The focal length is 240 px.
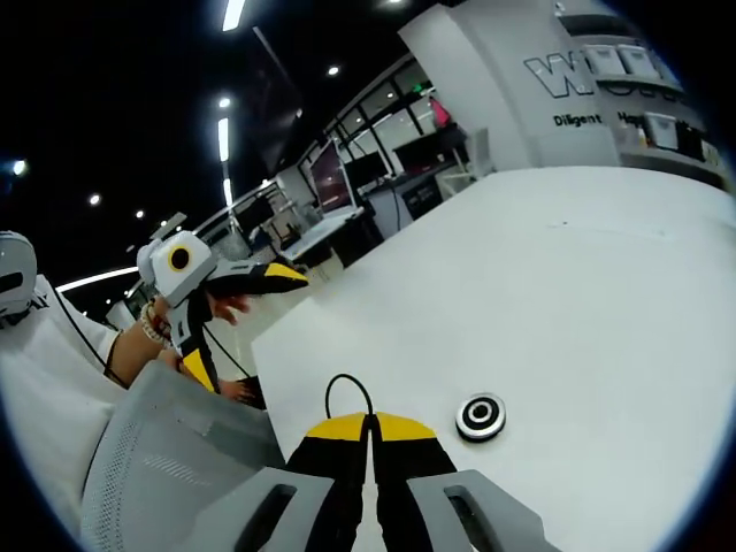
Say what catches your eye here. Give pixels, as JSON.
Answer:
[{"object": "thin black rubber ring", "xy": [347, 395]}]

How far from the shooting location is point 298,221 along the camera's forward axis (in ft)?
15.666

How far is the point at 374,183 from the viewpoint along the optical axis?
274.2 cm

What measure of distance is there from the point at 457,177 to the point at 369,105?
118.23 inches

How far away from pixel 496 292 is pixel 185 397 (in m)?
0.437

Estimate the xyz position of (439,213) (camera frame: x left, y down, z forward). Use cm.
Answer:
(-21.7, -25.0, 71.6)

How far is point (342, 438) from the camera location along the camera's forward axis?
0.244ft

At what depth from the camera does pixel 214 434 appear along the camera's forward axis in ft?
0.705

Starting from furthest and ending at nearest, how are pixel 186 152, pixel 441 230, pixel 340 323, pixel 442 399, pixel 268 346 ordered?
pixel 186 152, pixel 441 230, pixel 268 346, pixel 340 323, pixel 442 399

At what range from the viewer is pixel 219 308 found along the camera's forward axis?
27.3cm

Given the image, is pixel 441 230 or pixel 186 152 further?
pixel 186 152

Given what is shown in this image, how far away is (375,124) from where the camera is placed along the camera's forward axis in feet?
11.685

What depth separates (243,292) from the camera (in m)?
0.242

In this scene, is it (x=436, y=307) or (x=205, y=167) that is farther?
(x=205, y=167)

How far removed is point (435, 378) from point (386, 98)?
433.1 centimetres

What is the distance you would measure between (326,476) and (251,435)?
11.31 inches

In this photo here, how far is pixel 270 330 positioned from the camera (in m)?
0.547

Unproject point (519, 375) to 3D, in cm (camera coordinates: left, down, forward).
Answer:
(-14.0, 7.8, 19.0)
